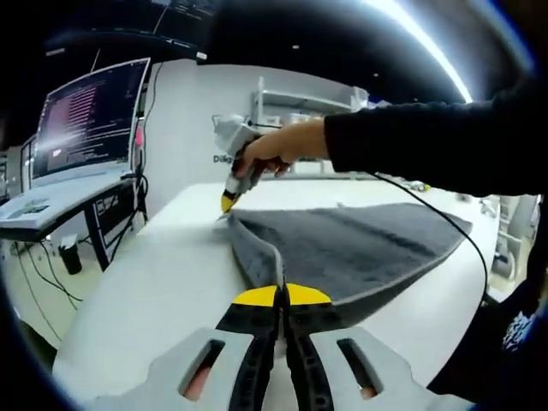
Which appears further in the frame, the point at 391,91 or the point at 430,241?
the point at 391,91

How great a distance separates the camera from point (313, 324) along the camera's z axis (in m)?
0.071

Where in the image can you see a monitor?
(86, 120)

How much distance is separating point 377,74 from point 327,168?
2.223 meters

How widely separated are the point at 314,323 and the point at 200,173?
9.113ft

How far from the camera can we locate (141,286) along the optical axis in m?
0.161

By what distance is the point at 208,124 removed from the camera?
7.960ft

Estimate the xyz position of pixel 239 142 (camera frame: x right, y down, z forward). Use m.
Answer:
(-0.069, -0.114, 0.316)

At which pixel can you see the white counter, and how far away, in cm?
[154, 291], 15.9 cm

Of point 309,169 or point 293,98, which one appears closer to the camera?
point 293,98

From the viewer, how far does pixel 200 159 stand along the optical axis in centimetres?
249.6

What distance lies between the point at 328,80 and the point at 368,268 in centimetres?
385.8

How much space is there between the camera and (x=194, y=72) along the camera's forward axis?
2.052 m

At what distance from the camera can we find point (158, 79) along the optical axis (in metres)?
1.807

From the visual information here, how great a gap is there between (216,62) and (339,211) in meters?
3.123

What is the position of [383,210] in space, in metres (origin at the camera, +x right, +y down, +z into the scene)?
(0.325, 0.017, 0.491)

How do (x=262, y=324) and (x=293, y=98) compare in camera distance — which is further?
(x=293, y=98)

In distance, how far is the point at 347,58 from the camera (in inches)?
84.00

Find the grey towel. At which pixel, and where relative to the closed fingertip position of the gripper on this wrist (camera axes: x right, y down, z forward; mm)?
(360, 248), offset (129, 17, 127)

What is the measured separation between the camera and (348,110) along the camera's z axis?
250.5 cm
